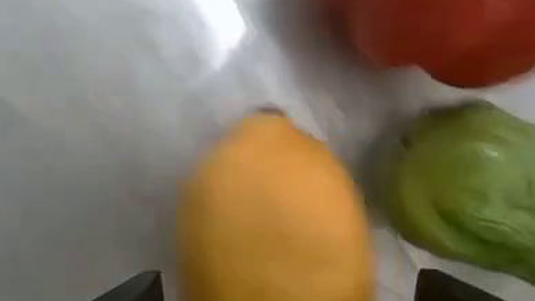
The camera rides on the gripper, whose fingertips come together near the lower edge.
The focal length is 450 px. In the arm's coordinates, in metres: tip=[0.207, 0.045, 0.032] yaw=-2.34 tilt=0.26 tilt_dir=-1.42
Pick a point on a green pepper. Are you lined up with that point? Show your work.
Green pepper: pixel (532, 226)
Spot straight below the gripper: (291, 292)
Offset right in the picture: about 0.067 m
Offset up in the picture: about 0.014 m
Picture right, in the arm's axes = (cos(yaw), sin(yaw)) = (cos(-2.34), sin(-2.34)) = (-0.696, -0.718)
Picture up, in the arm's axes = (-sin(yaw), cos(yaw)) = (0.718, -0.696)
Move = offset right * picture right + offset up * picture up = 0.067 * (-0.696, -0.718) + 0.014 * (0.718, -0.696) = (-0.037, -0.058) m
New position = tip + move = (0.207, 0.045) + (-0.037, -0.058) = (0.170, -0.013) m
Distance to move = sqrt((-0.037)^2 + (-0.058)^2) = 0.069 m
Lined up (within 0.02 m)? 0.069 >= 0.02, so no
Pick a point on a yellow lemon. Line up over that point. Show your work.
Yellow lemon: pixel (275, 275)
Spot straight below the gripper: (291, 292)
Offset right in the picture: about -0.006 m
Offset up in the picture: about 0.006 m
Picture right, in the arm's axes = (cos(yaw), sin(yaw)) = (cos(-2.34), sin(-2.34)) = (-0.696, -0.718)
Picture up, in the arm's axes = (-sin(yaw), cos(yaw)) = (0.718, -0.696)
Move = offset right * picture right + offset up * picture up = -0.006 * (-0.696, -0.718) + 0.006 * (0.718, -0.696) = (0.008, 0.000) m
New position = tip + move = (0.207, 0.045) + (0.008, 0.000) = (0.215, 0.045) m
Distance to move = sqrt(0.008^2 + 0.000^2) = 0.008 m
Lined up to begin with (within 0.02 m)? 0.008 < 0.02, so yes
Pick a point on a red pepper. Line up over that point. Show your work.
Red pepper: pixel (480, 13)
Spot straight below the gripper: (291, 292)
Offset right in the picture: about 0.040 m
Offset up in the picture: about 0.065 m
Picture right, in the arm's axes = (cos(yaw), sin(yaw)) = (cos(-2.34), sin(-2.34)) = (-0.696, -0.718)
Picture up, in the arm's axes = (-sin(yaw), cos(yaw)) = (0.718, -0.696)
Move = offset right * picture right + offset up * picture up = 0.040 * (-0.696, -0.718) + 0.065 * (0.718, -0.696) = (0.019, -0.074) m
New position = tip + move = (0.207, 0.045) + (0.019, -0.074) = (0.226, -0.029) m
Distance to move = sqrt(0.019^2 + (-0.074)^2) = 0.076 m
Lined up to begin with (within 0.02 m)? 0.076 >= 0.02, so no
